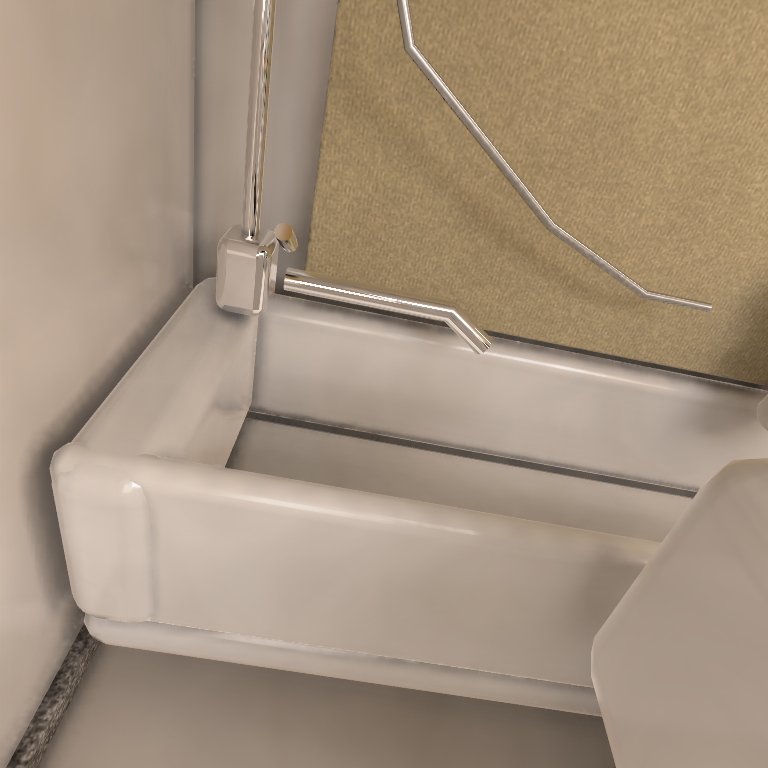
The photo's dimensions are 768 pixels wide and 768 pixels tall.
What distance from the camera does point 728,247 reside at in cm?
128.1

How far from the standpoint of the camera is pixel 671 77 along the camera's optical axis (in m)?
1.099

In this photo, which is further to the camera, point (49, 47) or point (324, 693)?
point (324, 693)

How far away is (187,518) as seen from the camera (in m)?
0.879

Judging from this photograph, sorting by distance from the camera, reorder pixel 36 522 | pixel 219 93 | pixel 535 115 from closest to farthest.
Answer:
pixel 36 522 → pixel 535 115 → pixel 219 93

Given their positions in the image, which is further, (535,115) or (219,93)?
(219,93)

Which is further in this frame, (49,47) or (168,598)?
(168,598)

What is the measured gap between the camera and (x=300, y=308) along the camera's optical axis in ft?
4.708

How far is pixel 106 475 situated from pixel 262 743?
0.664 m

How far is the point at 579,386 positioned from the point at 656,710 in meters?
1.000

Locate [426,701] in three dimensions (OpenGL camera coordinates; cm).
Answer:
(9.5, -71.1, -124.1)

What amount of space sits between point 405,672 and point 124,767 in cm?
54.9

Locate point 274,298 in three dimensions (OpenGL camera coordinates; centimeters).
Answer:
(-28.5, 22.2, -144.0)

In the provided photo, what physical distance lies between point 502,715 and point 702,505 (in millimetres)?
905

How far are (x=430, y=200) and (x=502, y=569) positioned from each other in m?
0.799

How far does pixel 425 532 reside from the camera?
0.880 m

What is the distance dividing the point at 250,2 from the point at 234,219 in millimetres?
460

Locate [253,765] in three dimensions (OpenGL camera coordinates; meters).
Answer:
(-0.253, -0.740, -1.074)

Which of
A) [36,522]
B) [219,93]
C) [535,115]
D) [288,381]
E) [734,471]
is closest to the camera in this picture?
[734,471]

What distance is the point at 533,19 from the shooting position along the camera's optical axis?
1.055 metres

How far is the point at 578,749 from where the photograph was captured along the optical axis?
1220 mm

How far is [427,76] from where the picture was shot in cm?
94.0

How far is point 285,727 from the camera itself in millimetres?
1140
